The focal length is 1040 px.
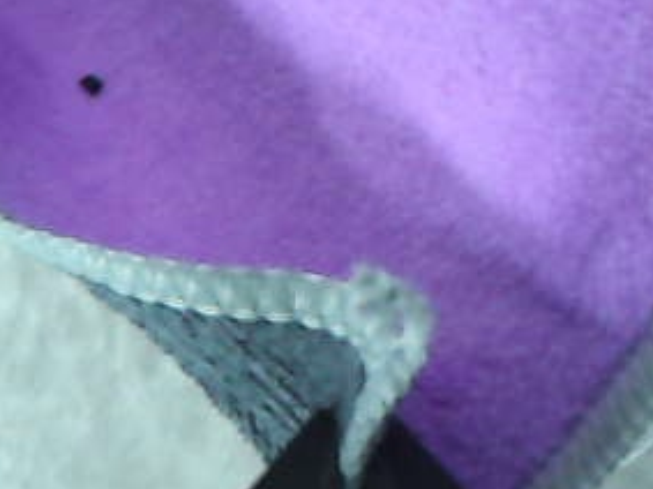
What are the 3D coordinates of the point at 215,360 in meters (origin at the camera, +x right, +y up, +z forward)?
(-0.014, -0.015, 0.134)

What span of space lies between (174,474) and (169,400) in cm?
1.8

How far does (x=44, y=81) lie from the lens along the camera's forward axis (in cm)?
18.8

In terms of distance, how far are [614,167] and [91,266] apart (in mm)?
69

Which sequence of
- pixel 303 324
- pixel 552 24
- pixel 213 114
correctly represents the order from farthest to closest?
pixel 213 114 > pixel 552 24 > pixel 303 324

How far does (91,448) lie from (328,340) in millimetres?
175

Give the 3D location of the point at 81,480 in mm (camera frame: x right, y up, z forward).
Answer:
(-63, -61, 277)

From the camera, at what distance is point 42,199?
7.04 inches

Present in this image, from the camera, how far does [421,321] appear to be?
0.333 feet

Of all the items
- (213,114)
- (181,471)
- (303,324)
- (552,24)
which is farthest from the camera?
(181,471)

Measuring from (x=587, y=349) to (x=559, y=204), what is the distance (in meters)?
0.02

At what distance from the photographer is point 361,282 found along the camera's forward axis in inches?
4.13

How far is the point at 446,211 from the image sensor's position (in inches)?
5.91

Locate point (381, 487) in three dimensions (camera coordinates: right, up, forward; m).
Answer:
(0.005, -0.024, 0.103)

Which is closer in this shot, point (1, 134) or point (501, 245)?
point (501, 245)

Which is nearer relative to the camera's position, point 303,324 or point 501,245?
point 303,324

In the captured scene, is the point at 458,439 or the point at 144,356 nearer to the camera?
the point at 458,439

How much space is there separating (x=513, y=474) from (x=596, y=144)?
44 millimetres

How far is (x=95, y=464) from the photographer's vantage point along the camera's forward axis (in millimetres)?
270

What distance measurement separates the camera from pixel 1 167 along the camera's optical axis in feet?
0.60

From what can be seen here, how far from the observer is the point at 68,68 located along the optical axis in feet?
0.61

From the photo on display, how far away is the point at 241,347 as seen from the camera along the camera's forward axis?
0.12 meters
